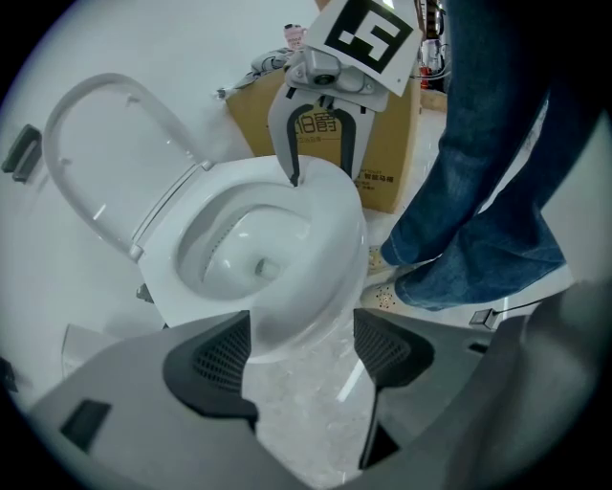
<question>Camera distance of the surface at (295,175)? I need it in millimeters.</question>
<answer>160 millimeters</answer>
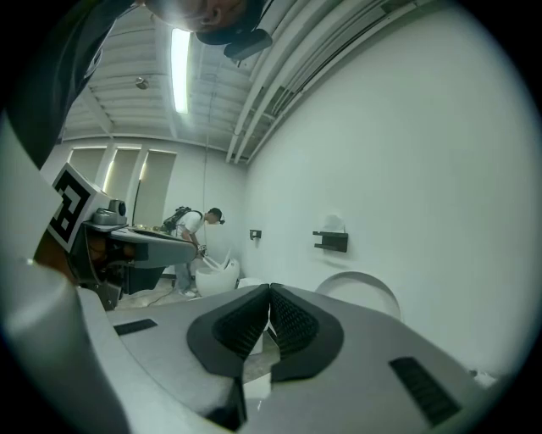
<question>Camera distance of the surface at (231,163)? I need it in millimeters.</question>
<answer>2640 millimeters</answer>
